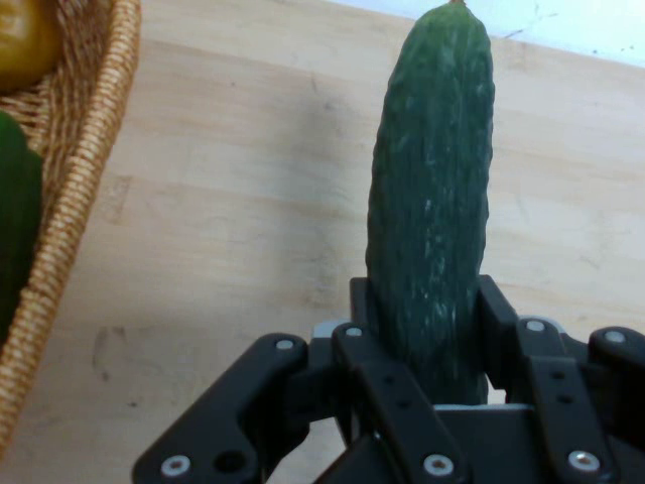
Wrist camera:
does the point at x=495, y=312 sit closer to the lens than the board at x=232, y=202 does
Write 1 for yes and 0 for no.

1

Estimate how far from the lens the cucumber at x=434, y=202 is. Answer in inches.

6.5 inches

in the picture how much farther away the point at x=323, y=102 is than the point at x=53, y=463
Answer in inches.

2.9 inches

Range to the point at x=562, y=345? Answer in inches.

5.4 inches

camera to the point at x=336, y=170 distance pls
Answer in inches.

11.6 inches

which of the point at x=589, y=52 and the point at x=71, y=441 does the camera see from farther away

The point at x=589, y=52

Quick check: how far is the board at x=232, y=202 from the cucumber at x=434, y=202? Answer in inches.

5.3 inches

